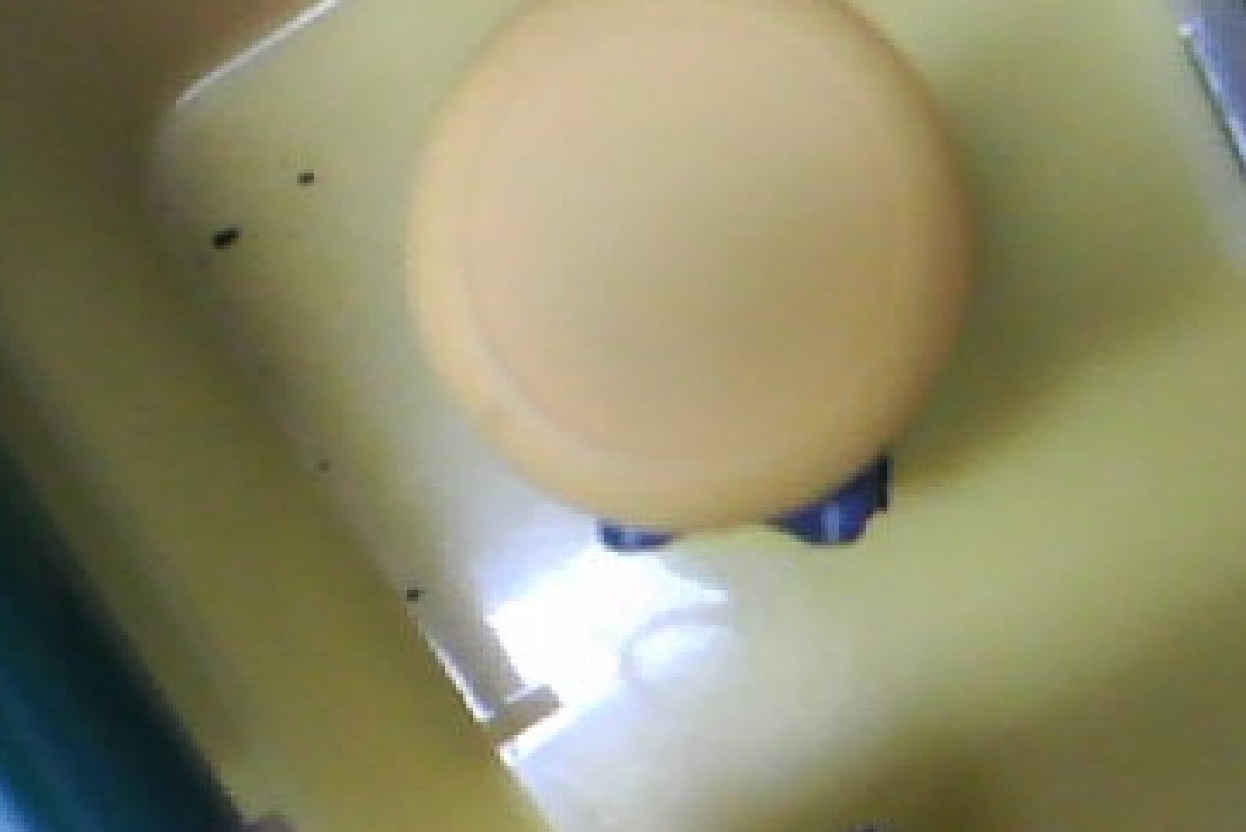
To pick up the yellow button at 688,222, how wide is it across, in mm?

38mm

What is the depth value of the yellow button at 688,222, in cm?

11.3cm

